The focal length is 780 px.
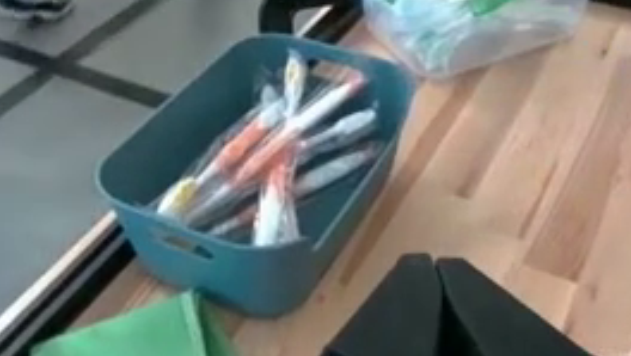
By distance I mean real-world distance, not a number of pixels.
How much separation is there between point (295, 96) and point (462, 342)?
1.575 feet

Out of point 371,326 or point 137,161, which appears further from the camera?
point 137,161

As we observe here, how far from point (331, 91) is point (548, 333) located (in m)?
0.470

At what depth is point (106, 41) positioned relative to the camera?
2.384 metres

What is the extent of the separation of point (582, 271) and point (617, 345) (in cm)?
6.0

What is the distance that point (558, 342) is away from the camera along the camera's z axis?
0.252 feet

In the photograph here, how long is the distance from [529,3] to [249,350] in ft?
1.326

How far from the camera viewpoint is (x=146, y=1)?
257.3 centimetres

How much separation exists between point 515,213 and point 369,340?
0.486m

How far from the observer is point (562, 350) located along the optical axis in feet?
0.246

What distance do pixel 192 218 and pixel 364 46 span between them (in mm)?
288

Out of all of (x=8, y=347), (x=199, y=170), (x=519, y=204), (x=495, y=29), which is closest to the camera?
(x=8, y=347)

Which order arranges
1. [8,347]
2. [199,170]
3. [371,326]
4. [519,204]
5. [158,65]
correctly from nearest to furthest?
[371,326]
[8,347]
[199,170]
[519,204]
[158,65]

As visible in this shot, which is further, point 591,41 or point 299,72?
point 591,41

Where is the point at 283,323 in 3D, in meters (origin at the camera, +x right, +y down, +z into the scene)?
(-0.019, 0.090, 0.484)

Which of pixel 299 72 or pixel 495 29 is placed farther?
pixel 495 29

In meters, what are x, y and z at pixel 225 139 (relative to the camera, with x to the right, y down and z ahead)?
(-0.060, -0.026, 0.537)

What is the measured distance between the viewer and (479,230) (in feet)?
1.753

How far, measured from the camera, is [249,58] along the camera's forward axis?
0.587m

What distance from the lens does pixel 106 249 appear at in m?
0.518

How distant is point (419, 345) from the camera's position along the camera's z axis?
0.253 ft

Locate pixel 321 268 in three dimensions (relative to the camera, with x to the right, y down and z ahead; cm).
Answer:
(0.5, 5.8, 49.5)

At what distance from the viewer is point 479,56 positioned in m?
0.680
